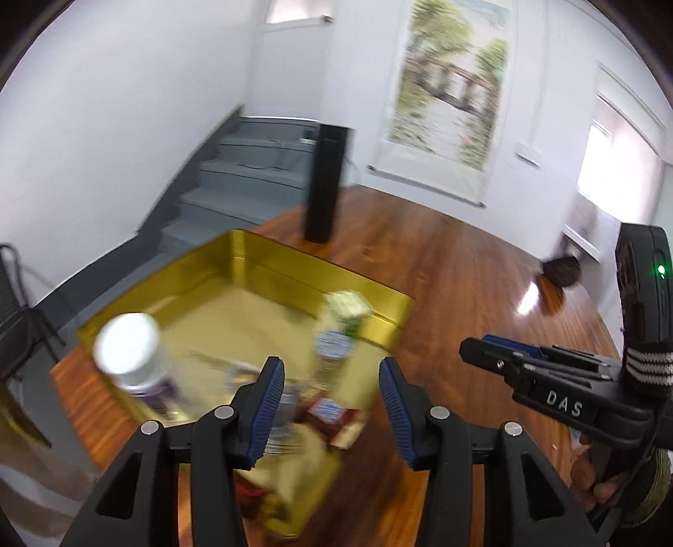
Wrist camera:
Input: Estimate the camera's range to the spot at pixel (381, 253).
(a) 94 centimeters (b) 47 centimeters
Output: (b) 47 centimeters
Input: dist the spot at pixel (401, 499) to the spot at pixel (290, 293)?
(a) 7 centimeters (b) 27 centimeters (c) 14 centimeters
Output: (b) 27 centimeters
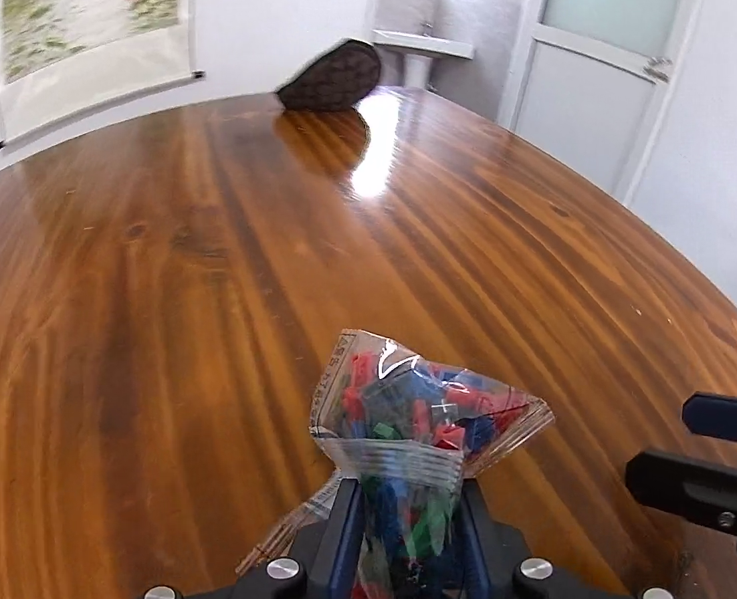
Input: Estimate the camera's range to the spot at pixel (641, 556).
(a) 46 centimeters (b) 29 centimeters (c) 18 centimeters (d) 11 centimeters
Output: (d) 11 centimeters
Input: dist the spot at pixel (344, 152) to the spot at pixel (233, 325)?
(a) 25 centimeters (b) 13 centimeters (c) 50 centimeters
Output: (a) 25 centimeters
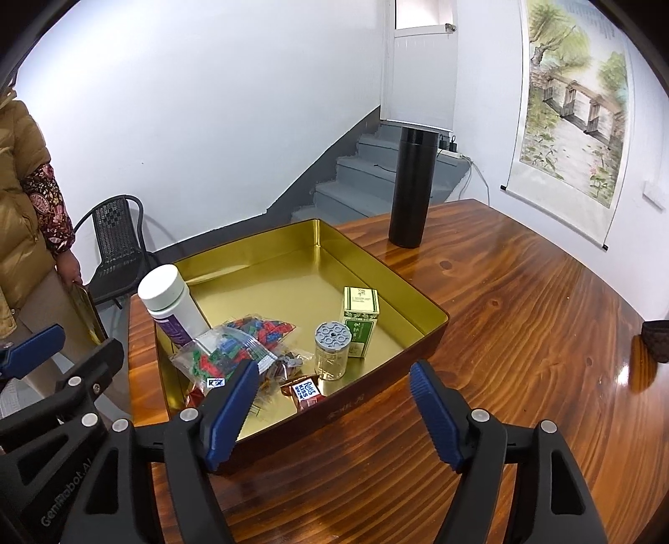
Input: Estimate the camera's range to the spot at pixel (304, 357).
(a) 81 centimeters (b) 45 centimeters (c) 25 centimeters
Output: (c) 25 centimeters
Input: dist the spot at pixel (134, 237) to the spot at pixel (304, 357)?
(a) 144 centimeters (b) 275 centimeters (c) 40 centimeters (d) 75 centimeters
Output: (a) 144 centimeters
